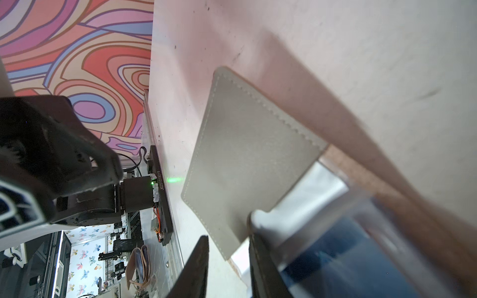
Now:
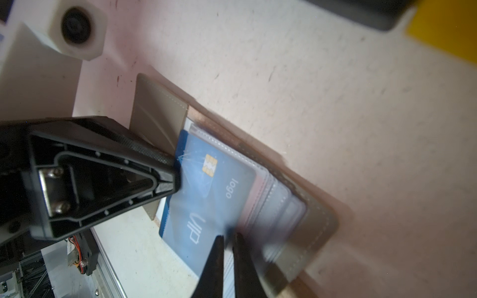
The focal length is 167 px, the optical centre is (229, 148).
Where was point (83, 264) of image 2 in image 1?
[160, 236]
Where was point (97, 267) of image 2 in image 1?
[170, 242]
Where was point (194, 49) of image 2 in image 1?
[371, 34]
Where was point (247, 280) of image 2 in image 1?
on the gripper
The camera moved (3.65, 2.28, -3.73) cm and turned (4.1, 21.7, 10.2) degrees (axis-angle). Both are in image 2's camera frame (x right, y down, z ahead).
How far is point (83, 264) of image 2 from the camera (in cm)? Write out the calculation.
Match in image 1: (160, 236)
Lens distortion: small, but non-square pixels can throw off triangulation
Depth by eye ≈ 26.6 cm
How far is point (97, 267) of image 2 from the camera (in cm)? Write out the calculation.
Match in image 1: (170, 242)
Lens distortion: small, but non-square pixels can throw off triangulation
Depth by eye ≈ 27.9 cm
